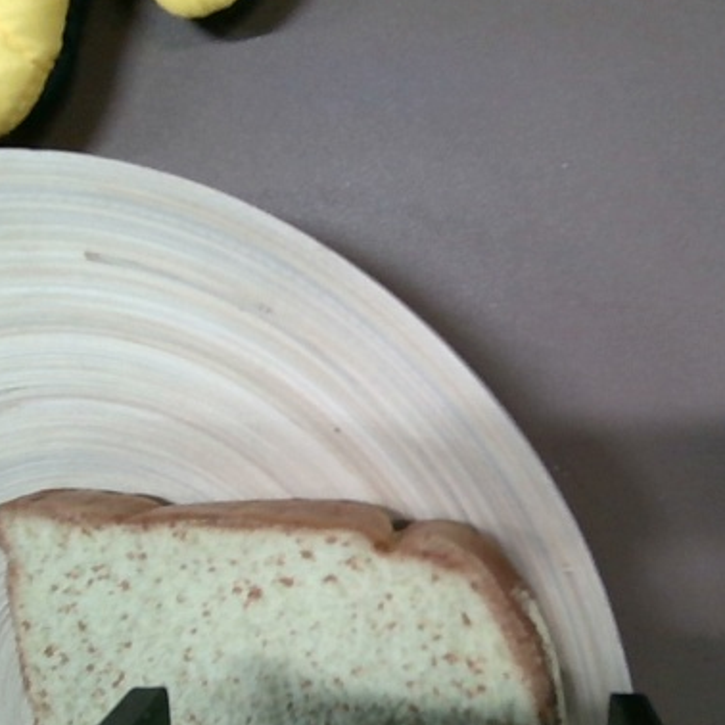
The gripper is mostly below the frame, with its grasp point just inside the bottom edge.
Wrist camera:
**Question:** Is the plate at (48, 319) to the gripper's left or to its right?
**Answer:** Left, no doubt.

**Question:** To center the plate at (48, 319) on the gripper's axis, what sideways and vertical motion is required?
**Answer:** The gripper should go 8.9 cm to the left and 8.7 cm up.

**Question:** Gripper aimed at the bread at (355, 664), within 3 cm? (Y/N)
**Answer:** Y

